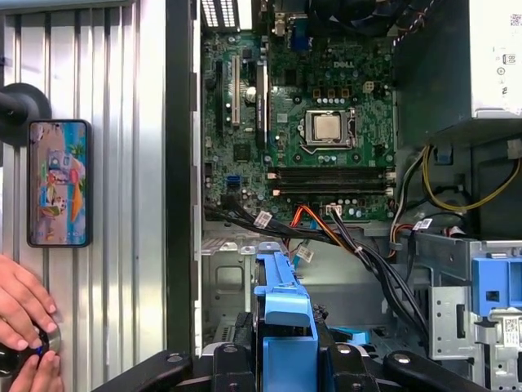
Someone wants to drag the green motherboard at 323,150 to the phone at 59,143. Do they drag it right or left in the picture? Answer: left
what move in the camera's directions, left/right, up/down and forward/back, gets the white label at 263,218 to where the phone at 59,143 is? Use m. Answer: left: 0.263, up: 0.092 and forward: 0.074
With respect to the picture, does the green motherboard at 323,150 head down or up to reach the white label at 263,218? Answer: down
is the phone at 59,143 too wide for a gripper opening of 0.033 meters? Return a boolean. Answer: True
